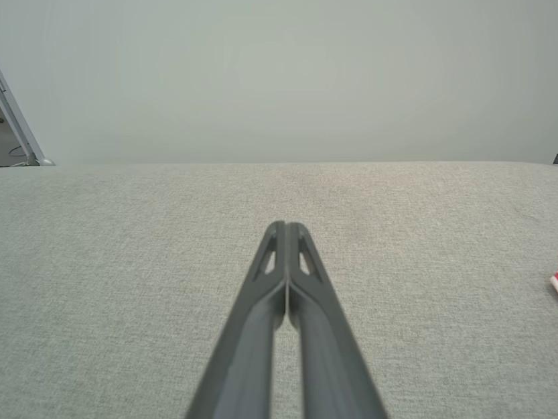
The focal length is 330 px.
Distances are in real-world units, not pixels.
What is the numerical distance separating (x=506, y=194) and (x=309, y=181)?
222 millimetres

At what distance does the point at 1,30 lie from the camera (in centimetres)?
64.4

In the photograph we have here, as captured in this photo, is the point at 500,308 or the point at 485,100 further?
the point at 485,100

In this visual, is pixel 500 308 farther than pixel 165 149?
No

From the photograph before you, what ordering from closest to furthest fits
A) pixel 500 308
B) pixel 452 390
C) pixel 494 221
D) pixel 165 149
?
pixel 452 390 < pixel 500 308 < pixel 494 221 < pixel 165 149

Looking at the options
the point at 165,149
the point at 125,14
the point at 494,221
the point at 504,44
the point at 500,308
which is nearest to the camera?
the point at 500,308

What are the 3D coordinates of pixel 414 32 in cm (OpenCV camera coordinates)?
(21.2, -27.7, 50.5)

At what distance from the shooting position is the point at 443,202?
0.355 metres

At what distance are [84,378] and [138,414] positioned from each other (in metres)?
0.050

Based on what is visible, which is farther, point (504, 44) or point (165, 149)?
point (165, 149)

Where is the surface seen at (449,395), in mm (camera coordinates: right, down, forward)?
(101, 111, 197)

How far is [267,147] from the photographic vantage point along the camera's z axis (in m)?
0.679

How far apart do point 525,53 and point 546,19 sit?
4.9cm

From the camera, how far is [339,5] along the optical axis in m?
0.503

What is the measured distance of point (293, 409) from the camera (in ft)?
0.647

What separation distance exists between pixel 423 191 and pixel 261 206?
186 millimetres

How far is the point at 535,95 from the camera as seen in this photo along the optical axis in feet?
1.716

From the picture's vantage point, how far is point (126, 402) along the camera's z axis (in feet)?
0.675

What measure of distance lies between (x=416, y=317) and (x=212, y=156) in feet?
1.893

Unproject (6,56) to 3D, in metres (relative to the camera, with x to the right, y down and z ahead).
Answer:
(-0.595, -0.334, 0.680)

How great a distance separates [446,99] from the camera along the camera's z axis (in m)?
0.555

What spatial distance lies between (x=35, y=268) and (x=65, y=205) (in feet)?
0.375

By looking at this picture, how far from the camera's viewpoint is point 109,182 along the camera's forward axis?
44.7 cm
